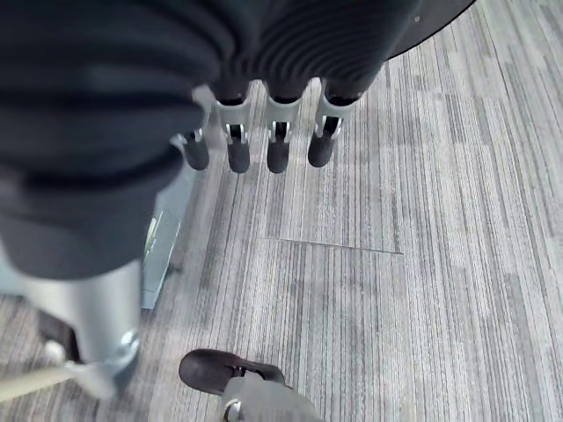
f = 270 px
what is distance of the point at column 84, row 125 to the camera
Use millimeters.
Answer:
52 millimetres from the camera.
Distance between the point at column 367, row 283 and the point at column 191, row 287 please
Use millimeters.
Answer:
Approximately 341 millimetres.
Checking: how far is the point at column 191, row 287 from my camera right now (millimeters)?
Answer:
The point at column 191, row 287 sits about 535 millimetres away.
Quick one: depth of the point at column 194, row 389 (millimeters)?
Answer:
Around 481 millimetres.
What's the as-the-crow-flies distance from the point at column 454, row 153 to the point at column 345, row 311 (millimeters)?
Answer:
Around 455 millimetres.
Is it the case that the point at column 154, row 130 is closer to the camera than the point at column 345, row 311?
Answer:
yes
